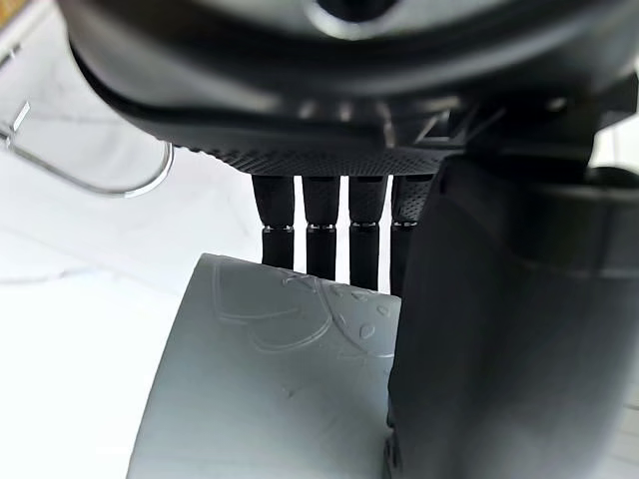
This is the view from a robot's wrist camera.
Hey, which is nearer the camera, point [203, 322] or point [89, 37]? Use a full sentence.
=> Weighing point [203, 322] against point [89, 37] for camera distance, the nearer is point [89, 37].
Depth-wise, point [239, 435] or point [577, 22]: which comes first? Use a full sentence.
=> When point [239, 435] and point [577, 22] are compared by distance to the camera, the closer is point [577, 22].
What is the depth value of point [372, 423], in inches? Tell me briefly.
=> The depth of point [372, 423] is 2.7 inches.
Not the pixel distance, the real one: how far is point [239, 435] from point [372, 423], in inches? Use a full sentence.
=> Point [372, 423] lies at a distance from point [239, 435] of about 1.2 inches.
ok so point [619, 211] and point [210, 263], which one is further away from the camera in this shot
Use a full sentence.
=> Out of point [619, 211] and point [210, 263], the one further from the camera is point [210, 263].
